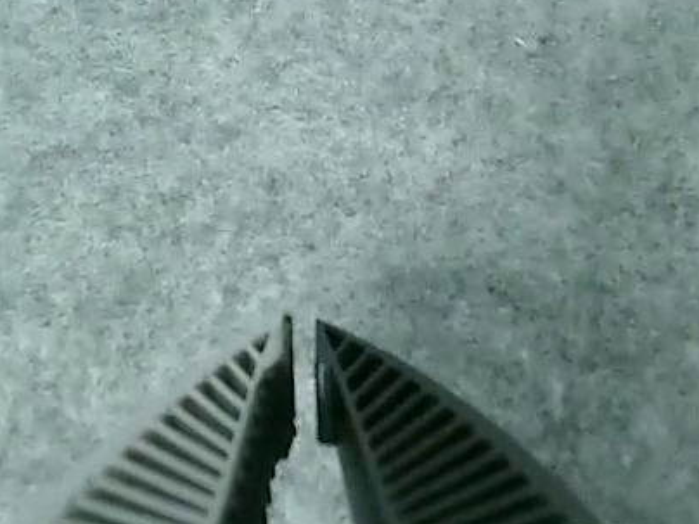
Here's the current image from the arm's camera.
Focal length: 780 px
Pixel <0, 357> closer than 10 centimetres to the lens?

nope

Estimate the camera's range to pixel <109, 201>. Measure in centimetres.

15.9

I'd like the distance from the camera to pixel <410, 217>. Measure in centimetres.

15.7

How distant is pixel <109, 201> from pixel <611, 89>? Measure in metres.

0.104

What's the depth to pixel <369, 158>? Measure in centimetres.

15.8

